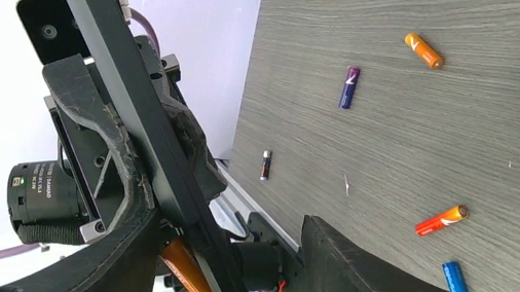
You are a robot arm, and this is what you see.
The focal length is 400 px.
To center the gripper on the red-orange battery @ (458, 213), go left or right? I'm going with right.
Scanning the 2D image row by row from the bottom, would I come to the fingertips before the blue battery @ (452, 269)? No.
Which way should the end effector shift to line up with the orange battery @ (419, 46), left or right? The orange battery @ (419, 46)? right.
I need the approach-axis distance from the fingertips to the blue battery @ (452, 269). 5.0 cm in the pointing direction.
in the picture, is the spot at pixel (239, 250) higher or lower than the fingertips In the picture, the spot at pixel (239, 250) appears lower than the fingertips.
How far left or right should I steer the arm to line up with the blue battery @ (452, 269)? My estimate is 15.8 cm right.
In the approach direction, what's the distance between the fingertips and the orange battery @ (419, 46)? 20.7 cm from the fingertips.
